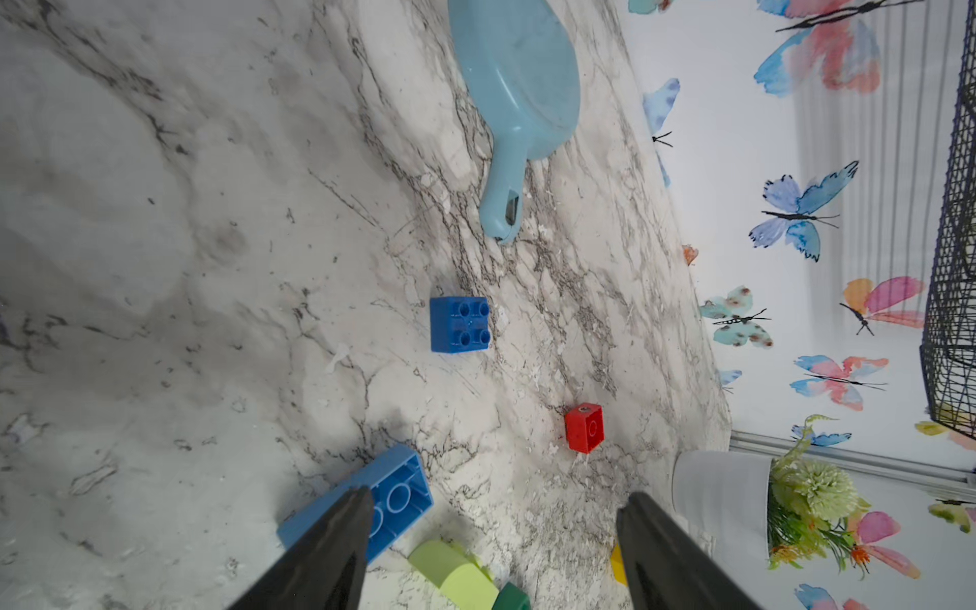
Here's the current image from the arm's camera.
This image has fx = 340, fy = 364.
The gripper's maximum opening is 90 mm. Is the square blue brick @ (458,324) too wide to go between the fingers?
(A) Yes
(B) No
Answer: (B) No
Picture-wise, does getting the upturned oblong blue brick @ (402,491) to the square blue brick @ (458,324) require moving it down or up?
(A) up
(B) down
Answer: (A) up
